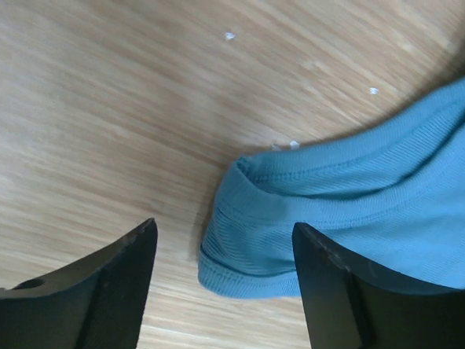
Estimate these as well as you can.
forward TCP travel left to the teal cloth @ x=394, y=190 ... 3.6 centimeters.
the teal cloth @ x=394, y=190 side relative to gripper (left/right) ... Right.
